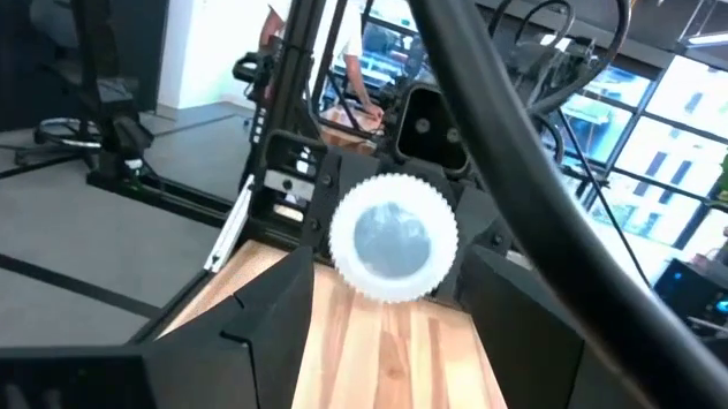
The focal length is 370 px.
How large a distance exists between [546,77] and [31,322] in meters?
1.701

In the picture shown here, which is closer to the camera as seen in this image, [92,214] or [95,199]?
[92,214]

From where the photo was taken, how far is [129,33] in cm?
307.2

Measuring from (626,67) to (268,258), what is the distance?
4.860 metres

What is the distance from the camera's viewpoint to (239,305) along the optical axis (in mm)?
71

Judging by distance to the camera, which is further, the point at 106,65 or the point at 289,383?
the point at 106,65

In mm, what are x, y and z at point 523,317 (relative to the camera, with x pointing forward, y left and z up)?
(75, -32, -23)

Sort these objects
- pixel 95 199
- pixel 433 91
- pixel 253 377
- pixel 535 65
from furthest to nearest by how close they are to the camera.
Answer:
1. pixel 95 199
2. pixel 535 65
3. pixel 433 91
4. pixel 253 377

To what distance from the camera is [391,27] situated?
145.30 inches

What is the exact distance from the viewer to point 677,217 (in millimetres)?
4119

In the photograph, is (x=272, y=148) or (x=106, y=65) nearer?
(x=272, y=148)

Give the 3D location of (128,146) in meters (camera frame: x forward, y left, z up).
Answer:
(0.594, 0.378, 0.092)

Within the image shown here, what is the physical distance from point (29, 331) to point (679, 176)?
5473 mm

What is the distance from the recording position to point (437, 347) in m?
0.508

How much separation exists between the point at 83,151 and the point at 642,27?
528.8 centimetres

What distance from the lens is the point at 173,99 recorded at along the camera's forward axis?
379.6 centimetres

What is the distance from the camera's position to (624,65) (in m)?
4.059

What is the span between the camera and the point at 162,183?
63.4 cm

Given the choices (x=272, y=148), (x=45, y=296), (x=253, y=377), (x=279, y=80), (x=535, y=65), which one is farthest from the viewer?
(x=45, y=296)

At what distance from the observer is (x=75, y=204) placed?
201.3cm

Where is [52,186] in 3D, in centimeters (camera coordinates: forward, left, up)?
(210.4, 177.8, 10.5)

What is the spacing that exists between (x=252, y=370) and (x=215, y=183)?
2.878 m

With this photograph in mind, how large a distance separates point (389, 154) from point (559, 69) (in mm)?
259
